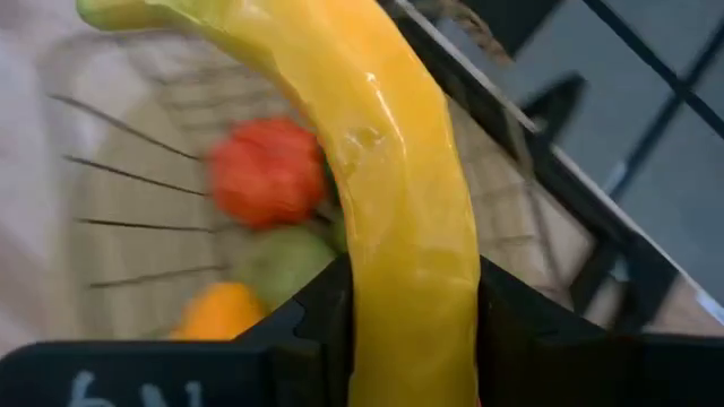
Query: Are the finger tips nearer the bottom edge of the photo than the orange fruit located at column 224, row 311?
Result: no
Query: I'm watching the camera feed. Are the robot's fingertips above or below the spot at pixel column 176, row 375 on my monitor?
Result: above
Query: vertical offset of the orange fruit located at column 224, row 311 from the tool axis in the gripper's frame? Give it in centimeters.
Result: down by 6.5 cm
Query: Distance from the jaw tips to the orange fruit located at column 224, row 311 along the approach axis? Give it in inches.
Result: 2.6 in
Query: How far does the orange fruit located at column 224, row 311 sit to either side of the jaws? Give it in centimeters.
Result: left by 8.5 cm
